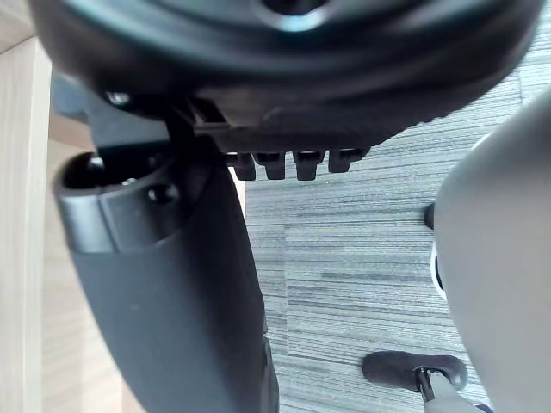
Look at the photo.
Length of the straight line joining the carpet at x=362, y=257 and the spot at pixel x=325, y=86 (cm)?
The distance is about 57.2 cm.

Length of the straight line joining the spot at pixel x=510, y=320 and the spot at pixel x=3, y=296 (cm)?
The distance is about 45.1 cm.

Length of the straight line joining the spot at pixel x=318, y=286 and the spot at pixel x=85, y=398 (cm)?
The distance is about 62.7 cm.

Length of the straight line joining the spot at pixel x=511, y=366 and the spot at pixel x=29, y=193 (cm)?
The distance is about 42.7 cm.

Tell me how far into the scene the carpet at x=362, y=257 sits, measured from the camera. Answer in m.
Depth: 0.578 m.

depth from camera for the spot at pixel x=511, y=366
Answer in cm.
Depth: 13.3 cm.

